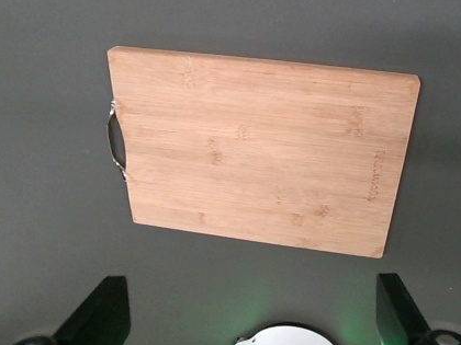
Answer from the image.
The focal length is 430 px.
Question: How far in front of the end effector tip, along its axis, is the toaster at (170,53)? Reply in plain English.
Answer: The camera can't see the toaster from here.

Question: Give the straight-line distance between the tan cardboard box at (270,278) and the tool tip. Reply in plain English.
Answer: I can't answer that: there isn't a tan cardboard box in the photo.

